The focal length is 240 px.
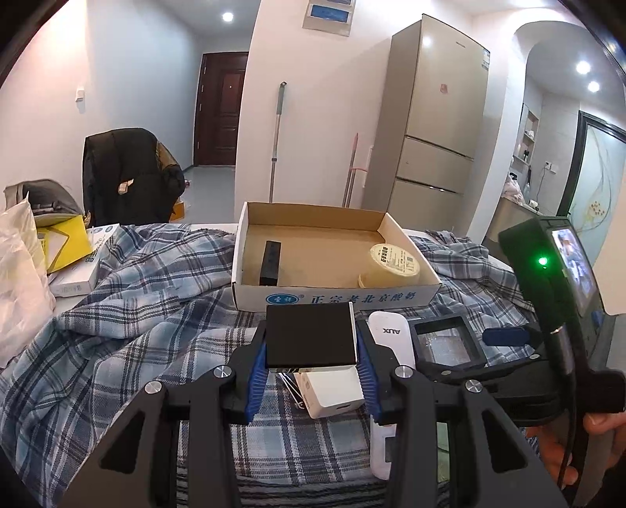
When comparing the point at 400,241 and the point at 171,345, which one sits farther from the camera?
the point at 400,241

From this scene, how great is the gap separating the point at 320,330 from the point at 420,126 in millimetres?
1350

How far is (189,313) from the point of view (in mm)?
200

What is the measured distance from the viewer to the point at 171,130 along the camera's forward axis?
2549 millimetres

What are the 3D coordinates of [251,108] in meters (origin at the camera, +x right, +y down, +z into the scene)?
(-0.403, -1.023, 1.305)

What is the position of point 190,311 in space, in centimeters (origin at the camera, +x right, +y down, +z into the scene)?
(-11.5, 4.4, 20.2)

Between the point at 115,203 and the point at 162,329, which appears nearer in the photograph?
the point at 162,329

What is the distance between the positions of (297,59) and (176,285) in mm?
1642

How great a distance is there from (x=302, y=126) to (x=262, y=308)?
1529mm

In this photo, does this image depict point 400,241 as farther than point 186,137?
No

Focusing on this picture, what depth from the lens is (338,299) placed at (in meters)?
0.242

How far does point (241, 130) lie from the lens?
1.380 m

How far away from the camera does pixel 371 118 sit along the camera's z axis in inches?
56.24

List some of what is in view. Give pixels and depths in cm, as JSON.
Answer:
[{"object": "plaid cloth", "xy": [129, 336], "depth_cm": 16.1}]

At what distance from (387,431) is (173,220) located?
7.455 ft

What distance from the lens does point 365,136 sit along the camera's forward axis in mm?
1500

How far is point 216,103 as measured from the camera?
3.153 metres

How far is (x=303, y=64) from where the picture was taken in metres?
1.175
